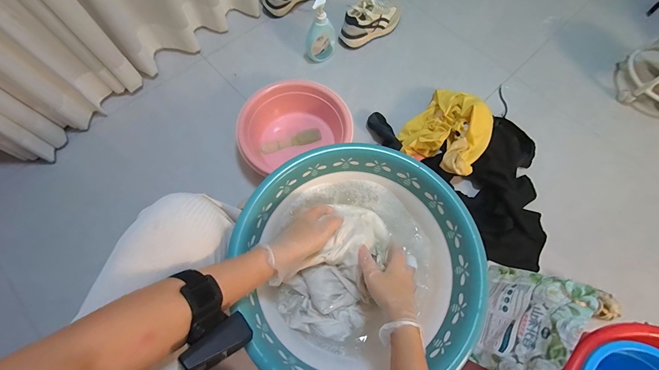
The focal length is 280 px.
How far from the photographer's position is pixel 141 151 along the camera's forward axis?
100.9 cm

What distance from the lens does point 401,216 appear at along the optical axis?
0.528 metres

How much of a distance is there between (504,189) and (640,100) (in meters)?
0.812

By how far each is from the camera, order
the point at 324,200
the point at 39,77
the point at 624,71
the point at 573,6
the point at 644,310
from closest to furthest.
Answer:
the point at 324,200 < the point at 39,77 < the point at 644,310 < the point at 624,71 < the point at 573,6

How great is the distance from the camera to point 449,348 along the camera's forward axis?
1.275ft

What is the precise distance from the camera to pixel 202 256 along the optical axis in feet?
1.127

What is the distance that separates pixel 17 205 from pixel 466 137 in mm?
1375

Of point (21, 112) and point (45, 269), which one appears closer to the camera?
point (21, 112)

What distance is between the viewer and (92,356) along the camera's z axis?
0.229 m

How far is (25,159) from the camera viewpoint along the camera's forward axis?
0.819m

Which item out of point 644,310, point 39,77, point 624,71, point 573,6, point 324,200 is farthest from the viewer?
point 573,6

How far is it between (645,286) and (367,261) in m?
1.072

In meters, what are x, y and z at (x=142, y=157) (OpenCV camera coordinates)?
(-0.672, -0.098, 1.021)

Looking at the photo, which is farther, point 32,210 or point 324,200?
point 32,210

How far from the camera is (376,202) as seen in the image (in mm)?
521

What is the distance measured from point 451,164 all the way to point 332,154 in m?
0.470

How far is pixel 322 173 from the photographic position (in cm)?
50.3

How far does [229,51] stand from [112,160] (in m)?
0.558

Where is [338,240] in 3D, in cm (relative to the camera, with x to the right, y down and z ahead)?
(1.5, 9.0, 45.7)

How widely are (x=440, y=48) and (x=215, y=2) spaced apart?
0.929 m

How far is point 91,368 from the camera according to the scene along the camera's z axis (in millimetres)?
226

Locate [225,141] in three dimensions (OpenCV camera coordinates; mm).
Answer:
(-406, -170, 1112)

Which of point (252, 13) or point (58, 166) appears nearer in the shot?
point (58, 166)
